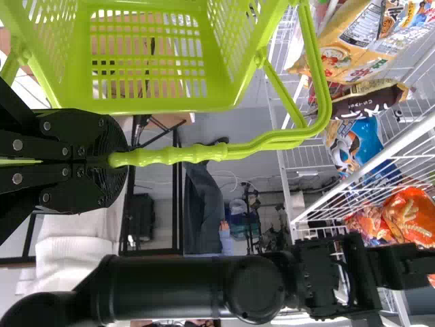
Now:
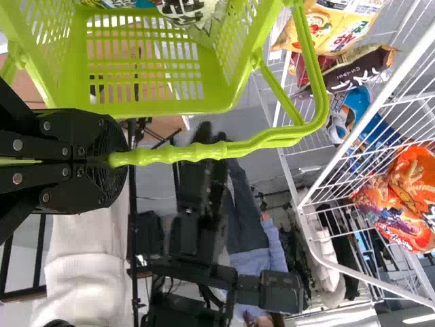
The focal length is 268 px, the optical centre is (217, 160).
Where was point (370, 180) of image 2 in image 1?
[364, 209]
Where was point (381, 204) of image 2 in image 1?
[372, 232]
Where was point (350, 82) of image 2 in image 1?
[360, 112]
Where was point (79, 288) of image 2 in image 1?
[66, 269]
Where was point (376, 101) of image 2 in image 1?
[382, 154]
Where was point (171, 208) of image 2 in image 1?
[166, 194]
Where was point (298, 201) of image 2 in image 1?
[291, 216]
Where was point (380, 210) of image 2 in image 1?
[370, 238]
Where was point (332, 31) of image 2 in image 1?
[350, 65]
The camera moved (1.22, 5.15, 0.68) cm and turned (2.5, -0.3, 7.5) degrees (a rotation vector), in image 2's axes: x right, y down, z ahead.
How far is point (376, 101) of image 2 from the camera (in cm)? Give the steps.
Same point in image 1: (382, 154)
Lens distortion: small
Corrected for the turn = (382, 154) rotated by (-2.5, 0.3, -7.5) degrees = (382, 144)
Parallax in y = 144 - 101 = 43 px
Pixels from centre = 144 - 160 = -16 px
Depth = (focal length · move down - pixels from centre · move ahead) / parallax = (268 · 5.15 - (-16) · 0.68) / 43 = (1380.2 - (-10.88)) / 43 = 1391.08 / 43 = 32.4 cm
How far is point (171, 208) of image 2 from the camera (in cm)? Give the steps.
Same point in image 1: (166, 194)
Lens distortion: small
Corrected for the turn = (166, 194) rotated by (-2.5, 0.3, -7.5) degrees = (173, 212)
Parallax in y = 212 - 208 = 4 px, too small to triangulate
Depth by eye ≈ 395.9 cm
